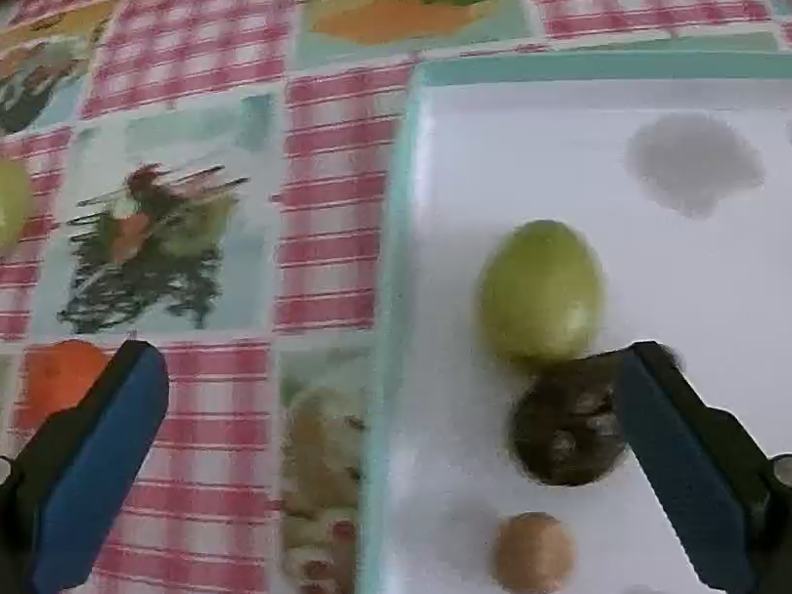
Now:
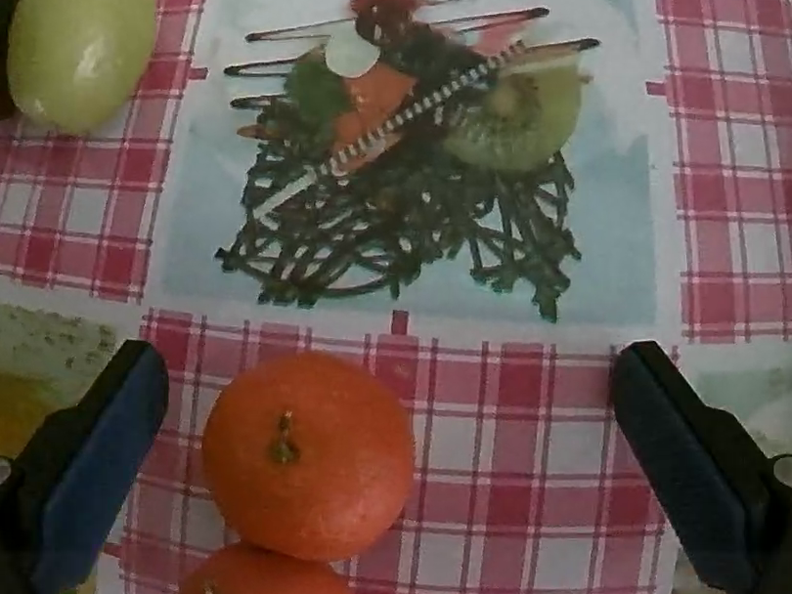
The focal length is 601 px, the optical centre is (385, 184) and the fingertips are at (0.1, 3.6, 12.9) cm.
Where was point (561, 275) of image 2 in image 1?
[206, 305]
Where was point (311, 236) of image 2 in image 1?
[99, 300]
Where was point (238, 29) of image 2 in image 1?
[75, 200]
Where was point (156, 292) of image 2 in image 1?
[30, 335]
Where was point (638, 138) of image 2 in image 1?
[260, 228]
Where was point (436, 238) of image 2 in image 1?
[152, 294]
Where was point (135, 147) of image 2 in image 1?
[24, 266]
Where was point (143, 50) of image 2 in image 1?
[23, 215]
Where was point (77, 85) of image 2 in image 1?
out of view
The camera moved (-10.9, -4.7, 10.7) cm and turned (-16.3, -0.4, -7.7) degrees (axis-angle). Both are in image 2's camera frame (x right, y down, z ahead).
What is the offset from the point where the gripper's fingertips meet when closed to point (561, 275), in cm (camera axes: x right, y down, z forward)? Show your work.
Same point in image 1: (206, 305)
Lens distortion: small
Corrected for the turn = (206, 305) rotated by (16.3, 0.4, 7.7) degrees = (209, 108)
Disparity in x = 209 − 561 = -352 px
Pixels from centre = 209 − 385 = -176 px
Depth = (focal length × move right − pixels from centre × move ahead) / disparity = (601 × (-10.9) − (-176) × 10.7) / (-352) = (-6550.9 − (-1883.2)) / (-352) = -4667.7 / (-352) = 13.3 cm
Right of the camera = (x − centre x) × depth / focal length = (561 − 385) × 13.3 / 601 = 3.9 cm
Down from the camera = (y − centre y) × depth / focal length = (275 − 184) × 13.3 / 601 = 2.0 cm
Offset = (right, down, depth) − fingertips = (3.9, 2.0, 13.3) − (0.1, 3.6, 12.9) = (3.8, -1.6, 0.4) cm
Between the fingers? maybe
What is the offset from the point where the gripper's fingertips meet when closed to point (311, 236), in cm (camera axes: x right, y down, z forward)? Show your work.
Same point in image 1: (99, 300)
Lens distortion: too large to triangulate
Depth by eye ≈ 13.7 cm
Right of the camera = (x − centre x) × depth / focal length = (311 − 385) × 13.7 / 601 = -1.7 cm
Down from the camera = (y − centre y) × depth / focal length = (236 − 184) × 13.7 / 601 = 1.2 cm
Offset = (right, down, depth) − fingertips = (-1.7, 1.2, 13.7) − (0.1, 3.6, 12.9) = (-1.8, -2.4, 0.8) cm
Between the fingers? no
